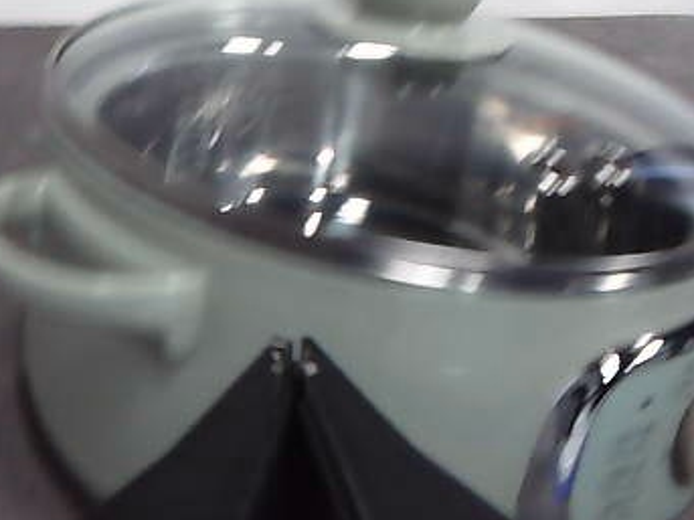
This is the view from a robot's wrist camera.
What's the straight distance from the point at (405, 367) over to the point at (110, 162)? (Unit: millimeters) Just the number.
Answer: 100
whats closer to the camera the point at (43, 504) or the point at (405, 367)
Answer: point at (405, 367)
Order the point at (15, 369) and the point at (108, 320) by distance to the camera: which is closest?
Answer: point at (108, 320)
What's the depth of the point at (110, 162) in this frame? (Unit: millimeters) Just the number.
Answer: 257
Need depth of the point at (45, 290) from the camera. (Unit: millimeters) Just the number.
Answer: 241
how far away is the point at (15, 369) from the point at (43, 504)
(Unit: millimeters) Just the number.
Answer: 76
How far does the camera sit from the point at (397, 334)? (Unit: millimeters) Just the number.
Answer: 242
